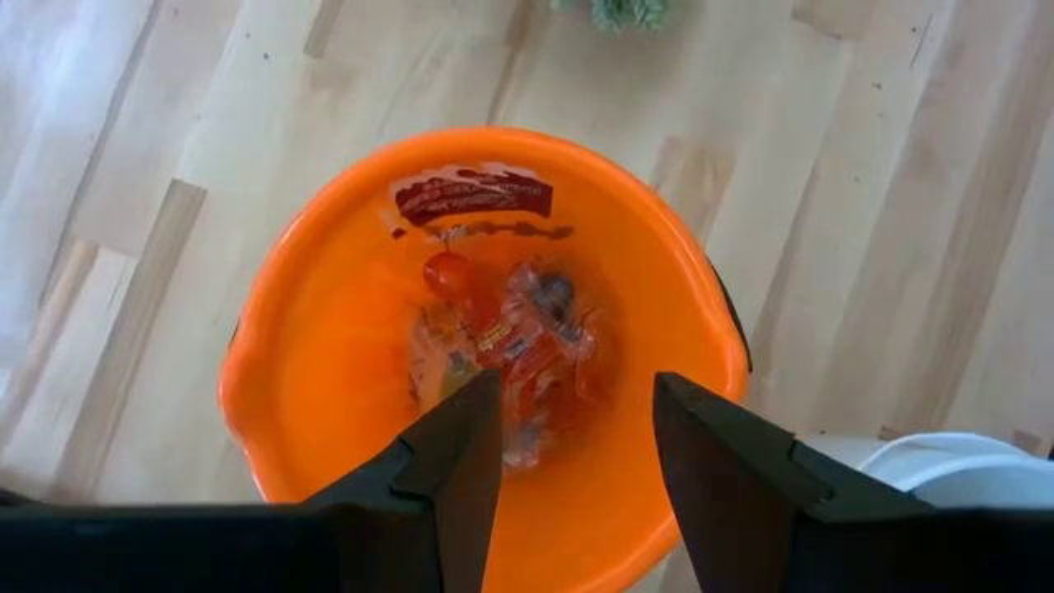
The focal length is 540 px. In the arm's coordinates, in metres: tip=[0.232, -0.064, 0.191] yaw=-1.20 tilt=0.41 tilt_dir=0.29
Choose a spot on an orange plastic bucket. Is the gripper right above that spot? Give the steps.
Orange plastic bucket: pixel (321, 282)
Spot straight below the gripper: (544, 359)
Gap right in the picture ≈ -0.085 m
Gap up in the picture ≈ 0.031 m
Picture right, in the arm's axes = (cos(yaw), sin(yaw)) = (cos(-1.20), sin(-1.20)) = (0.362, -0.932)
Picture up, in the arm's axes = (-sin(yaw), cos(yaw)) = (0.932, 0.362)
Move = gap right * picture right + gap up * picture up = -0.085 * (0.362, -0.932) + 0.031 * (0.932, 0.362) = (-0.002, 0.090) m
Target = tip + move = (0.232, -0.064) + (-0.002, 0.090) = (0.230, 0.026) m
Length of the move = sqrt((-0.002)^2 + 0.090^2) = 0.090 m
Lined up (within 0.02 m)? 0.090 >= 0.02, so no
